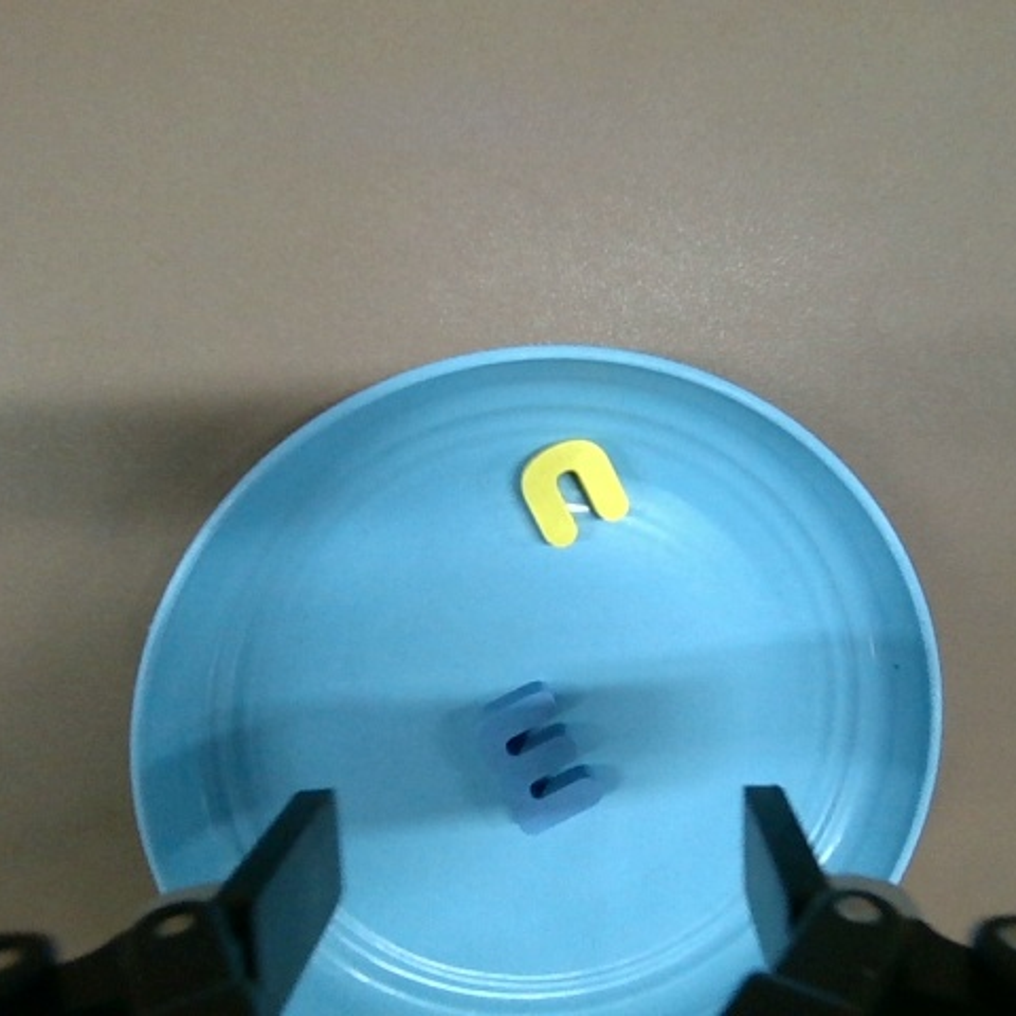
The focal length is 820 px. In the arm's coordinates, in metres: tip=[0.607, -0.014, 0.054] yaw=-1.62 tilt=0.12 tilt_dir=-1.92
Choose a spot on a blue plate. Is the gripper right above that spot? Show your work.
Blue plate: pixel (729, 636)
Spot straight below the gripper: (529, 709)
Gap right in the picture ≈ 0.054 m
Gap up in the picture ≈ 0.017 m
Picture right, in the arm's axes = (cos(yaw), sin(yaw)) = (cos(-1.62), sin(-1.62)) = (-0.049, -0.999)
Picture up, in the arm's axes = (-sin(yaw), cos(yaw)) = (0.999, -0.049)
Move = gap right · picture right + gap up · picture up = 0.054 · (-0.049, -0.999) + 0.017 · (0.999, -0.049) = (0.014, -0.055) m
New position = tip + move = (0.607, -0.014) + (0.014, -0.055) = (0.621, -0.069) m
Distance to move = √(0.014² + (-0.055)²) = 0.057 m
Lined up (within 0.02 m)? 0.057 ≥ 0.02, so no
